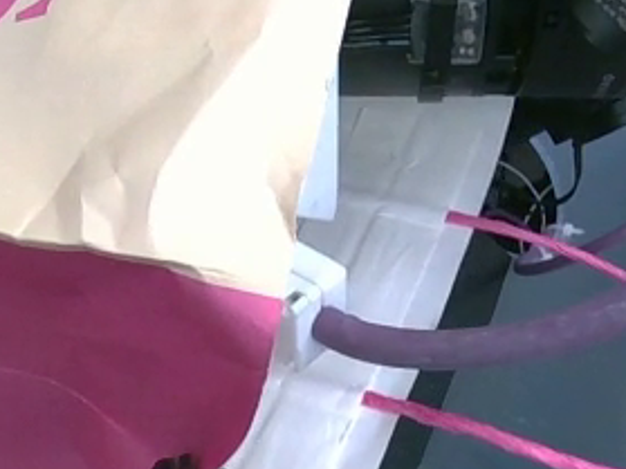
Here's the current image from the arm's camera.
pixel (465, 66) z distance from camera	23 centimetres.
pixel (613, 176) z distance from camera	67 centimetres.
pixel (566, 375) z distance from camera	56 centimetres.
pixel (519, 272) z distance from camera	56 centimetres.
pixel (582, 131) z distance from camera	48 centimetres.
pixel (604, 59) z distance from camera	22 centimetres.
